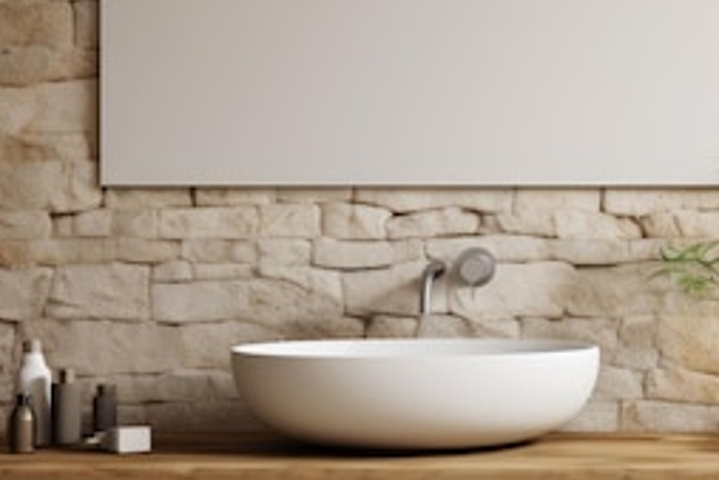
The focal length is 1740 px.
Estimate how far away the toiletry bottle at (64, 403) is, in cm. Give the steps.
Opposite edges: (66, 369), (66, 447)
Real size ≈ 16.0 cm
Size in the image = 447 - 369 = 78 px
Distance from the camera = focal length * real size / size in the image = 1740 * 16.0 / 78 = 356.9 cm
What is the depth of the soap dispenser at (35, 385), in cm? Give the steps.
Opposite edges: (39, 340), (35, 445)
Real size ≈ 21.7 cm
Size in the image = sqrt((39 - 35)^2 + (445 - 340)^2) = 105 px
Distance from the camera = focal length * real size / size in the image = 1740 * 21.7 / 105 = 359.6 cm
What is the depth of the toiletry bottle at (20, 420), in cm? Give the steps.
Opposite edges: (21, 393), (22, 454)
Real size ≈ 12.2 cm
Size in the image = sqrt((22 - 21)^2 + (454 - 393)^2) = 61 px
Distance from the camera = focal length * real size / size in the image = 1740 * 12.2 / 61 = 348.0 cm
